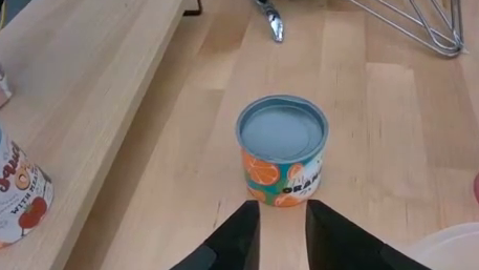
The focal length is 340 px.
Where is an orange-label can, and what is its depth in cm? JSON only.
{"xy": [282, 150], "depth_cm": 23.4}
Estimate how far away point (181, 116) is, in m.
0.334
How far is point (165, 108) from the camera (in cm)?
34.2
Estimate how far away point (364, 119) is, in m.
0.315
